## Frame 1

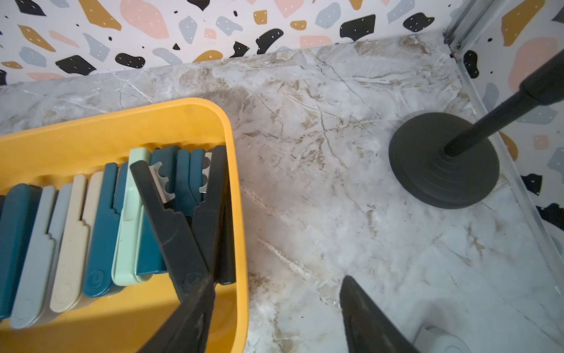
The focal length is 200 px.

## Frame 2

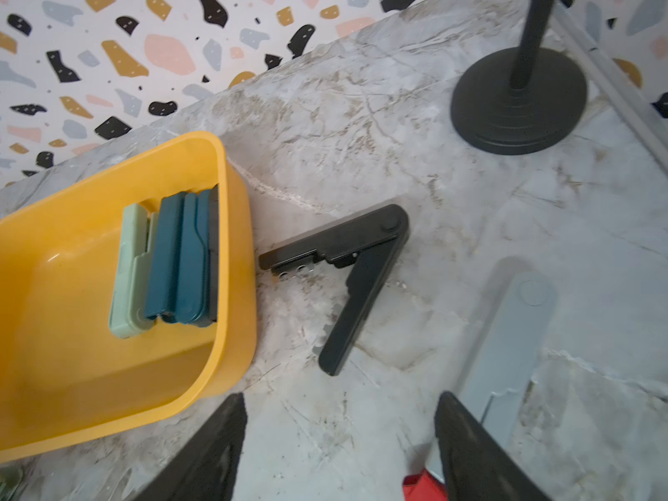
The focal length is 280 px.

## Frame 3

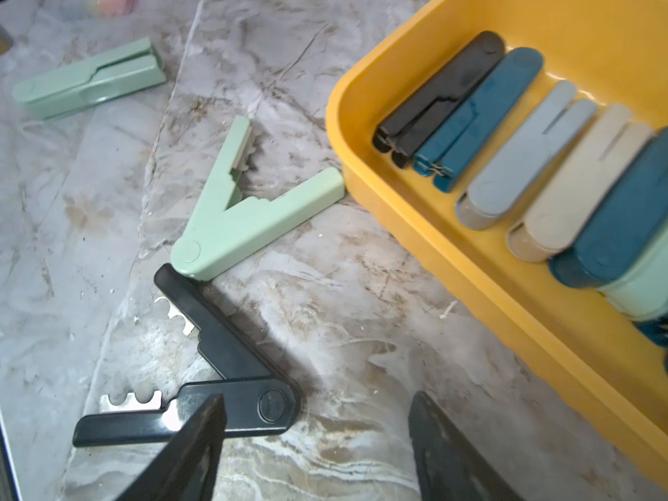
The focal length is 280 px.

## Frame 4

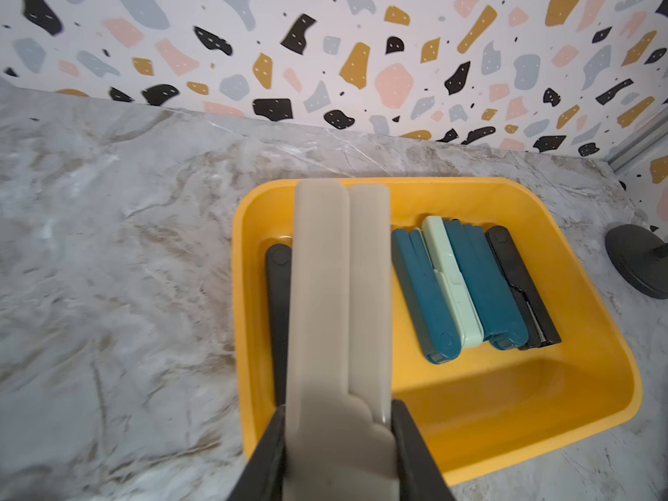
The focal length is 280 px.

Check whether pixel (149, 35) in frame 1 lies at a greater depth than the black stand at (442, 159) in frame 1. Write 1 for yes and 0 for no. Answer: 1
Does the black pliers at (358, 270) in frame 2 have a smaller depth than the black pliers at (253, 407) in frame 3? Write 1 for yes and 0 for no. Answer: 0
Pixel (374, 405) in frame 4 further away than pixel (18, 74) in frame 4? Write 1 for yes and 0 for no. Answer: 0
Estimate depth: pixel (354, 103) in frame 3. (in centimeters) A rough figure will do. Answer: 21 cm.
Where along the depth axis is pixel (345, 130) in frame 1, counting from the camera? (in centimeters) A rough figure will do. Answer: 27 cm.
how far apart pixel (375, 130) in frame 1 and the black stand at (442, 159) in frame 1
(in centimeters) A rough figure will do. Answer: 8 cm.
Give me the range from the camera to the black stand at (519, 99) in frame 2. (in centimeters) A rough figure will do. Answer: 25 cm.
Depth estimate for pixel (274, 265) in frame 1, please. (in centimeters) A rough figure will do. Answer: 22 cm.
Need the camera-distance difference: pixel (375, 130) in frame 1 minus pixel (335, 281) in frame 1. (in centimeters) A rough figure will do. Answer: 6 cm.
